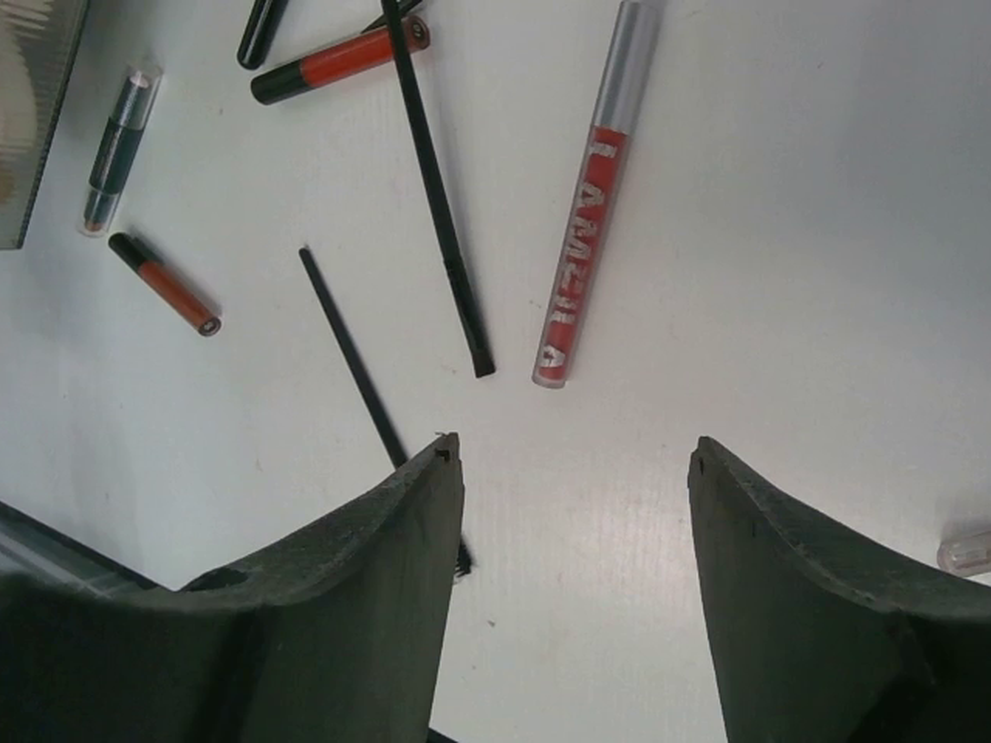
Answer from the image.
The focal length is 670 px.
Could you work out how far sideways the hand has to go to line up with the red lip tube seen at [356, 54]?
left: 0.093 m
Forward distance along the approach axis, fingertips to the red lip tube seen at [356, 54]?
around 0.197 m
